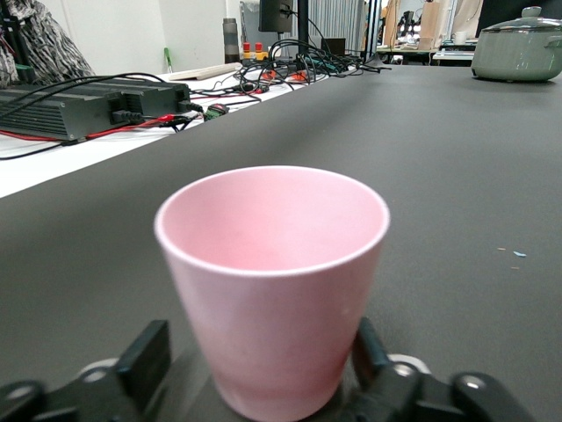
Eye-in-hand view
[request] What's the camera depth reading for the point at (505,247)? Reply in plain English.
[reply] Looking through the camera, the point at (505,247) is about 23.7 cm away.
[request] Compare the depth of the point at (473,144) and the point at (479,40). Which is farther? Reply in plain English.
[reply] Of the pair the point at (473,144) and the point at (479,40), the one farther out is the point at (479,40).
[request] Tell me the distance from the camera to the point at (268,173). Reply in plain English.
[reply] Looking through the camera, the point at (268,173) is about 14.2 cm away.
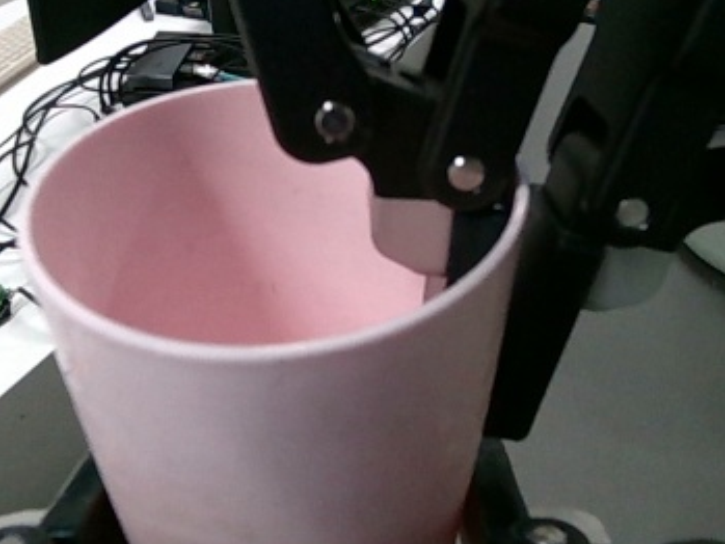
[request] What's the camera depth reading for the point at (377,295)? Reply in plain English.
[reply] Looking through the camera, the point at (377,295) is about 15.8 cm away.
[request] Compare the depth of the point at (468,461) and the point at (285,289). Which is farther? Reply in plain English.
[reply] Of the pair the point at (468,461) and the point at (285,289), the one farther out is the point at (285,289).
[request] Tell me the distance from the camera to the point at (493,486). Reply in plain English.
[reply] Looking through the camera, the point at (493,486) is about 13.8 cm away.
